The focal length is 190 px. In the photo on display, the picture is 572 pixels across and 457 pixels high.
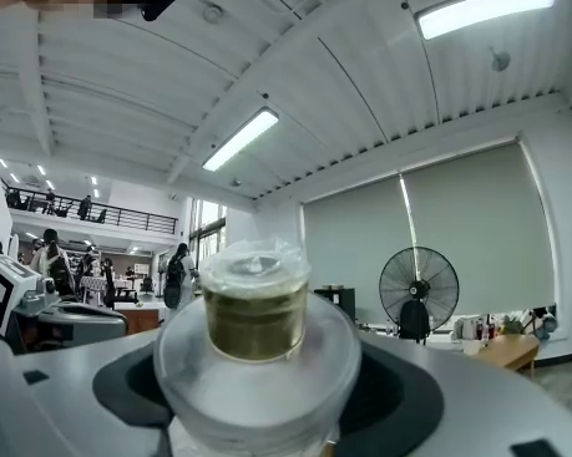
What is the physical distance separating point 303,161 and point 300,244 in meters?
1.456

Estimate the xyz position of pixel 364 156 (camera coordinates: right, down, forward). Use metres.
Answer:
(1.200, -1.085, 2.702)

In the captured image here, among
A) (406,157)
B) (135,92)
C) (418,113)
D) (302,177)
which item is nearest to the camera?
(135,92)

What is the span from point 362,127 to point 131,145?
10.209 feet

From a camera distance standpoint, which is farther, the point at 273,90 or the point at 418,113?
the point at 418,113

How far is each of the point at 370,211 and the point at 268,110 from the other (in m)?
2.102

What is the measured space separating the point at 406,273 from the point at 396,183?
1.483 metres

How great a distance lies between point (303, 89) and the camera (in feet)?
5.326

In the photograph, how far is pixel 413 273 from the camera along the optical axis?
5.492 feet

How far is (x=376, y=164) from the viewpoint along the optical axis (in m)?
2.616

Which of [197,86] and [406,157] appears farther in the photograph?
[406,157]

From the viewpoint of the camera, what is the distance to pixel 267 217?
4004 millimetres

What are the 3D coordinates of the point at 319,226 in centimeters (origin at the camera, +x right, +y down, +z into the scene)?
(60.2, -4.5, 336.6)

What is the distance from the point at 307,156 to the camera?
2.775 metres

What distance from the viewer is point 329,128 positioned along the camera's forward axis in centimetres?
220.3

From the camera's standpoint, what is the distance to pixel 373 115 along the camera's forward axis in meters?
1.966

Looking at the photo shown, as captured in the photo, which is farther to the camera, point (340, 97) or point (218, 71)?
point (340, 97)

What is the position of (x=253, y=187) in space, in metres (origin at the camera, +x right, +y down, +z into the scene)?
(-0.633, -0.822, 3.652)

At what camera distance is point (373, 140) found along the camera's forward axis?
242.1 cm

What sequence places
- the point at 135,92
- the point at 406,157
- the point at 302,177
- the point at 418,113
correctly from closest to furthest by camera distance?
the point at 135,92 → the point at 418,113 → the point at 406,157 → the point at 302,177

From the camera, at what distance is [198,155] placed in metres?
2.461

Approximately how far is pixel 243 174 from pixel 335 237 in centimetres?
190.6

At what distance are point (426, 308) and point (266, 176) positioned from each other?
2.973 meters
